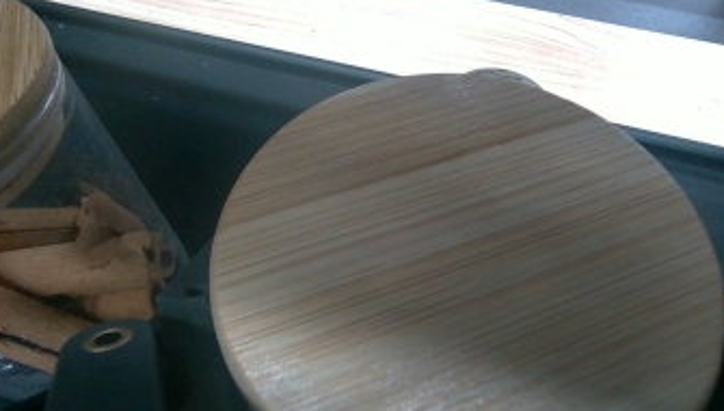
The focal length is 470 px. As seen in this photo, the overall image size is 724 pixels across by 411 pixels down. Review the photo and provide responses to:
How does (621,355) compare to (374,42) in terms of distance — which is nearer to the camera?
(621,355)

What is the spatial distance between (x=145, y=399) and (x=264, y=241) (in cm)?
2.5

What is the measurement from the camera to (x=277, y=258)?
7.0 cm

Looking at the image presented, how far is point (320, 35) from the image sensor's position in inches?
9.63

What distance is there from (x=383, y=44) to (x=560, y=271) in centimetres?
19.5

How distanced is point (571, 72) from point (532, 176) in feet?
0.57

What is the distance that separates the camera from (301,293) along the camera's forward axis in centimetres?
6.7

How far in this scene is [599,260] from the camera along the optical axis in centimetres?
6.8

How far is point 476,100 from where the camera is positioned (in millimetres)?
87

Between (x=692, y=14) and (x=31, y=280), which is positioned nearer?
(x=31, y=280)

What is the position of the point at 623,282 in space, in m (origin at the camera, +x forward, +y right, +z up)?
(0.066, 0.038, -0.011)

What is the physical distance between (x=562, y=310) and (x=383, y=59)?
0.623 feet

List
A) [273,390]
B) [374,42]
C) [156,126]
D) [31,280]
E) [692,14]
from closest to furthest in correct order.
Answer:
[273,390], [31,280], [156,126], [374,42], [692,14]

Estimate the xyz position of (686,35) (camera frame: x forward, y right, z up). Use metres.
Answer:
(1.243, 0.906, 0.475)

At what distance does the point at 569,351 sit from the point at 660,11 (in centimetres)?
162.2

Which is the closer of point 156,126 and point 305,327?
point 305,327

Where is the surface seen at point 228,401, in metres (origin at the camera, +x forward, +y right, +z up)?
(0.078, -0.022, -0.032)

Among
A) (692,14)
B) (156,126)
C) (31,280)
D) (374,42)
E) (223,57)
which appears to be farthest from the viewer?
(692,14)

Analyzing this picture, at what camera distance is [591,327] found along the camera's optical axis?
0.204ft

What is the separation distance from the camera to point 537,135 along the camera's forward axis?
0.269 ft

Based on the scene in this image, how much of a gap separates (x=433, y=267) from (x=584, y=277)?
0.02 m

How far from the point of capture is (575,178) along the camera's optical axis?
77 mm

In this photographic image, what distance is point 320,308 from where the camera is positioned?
6.5cm
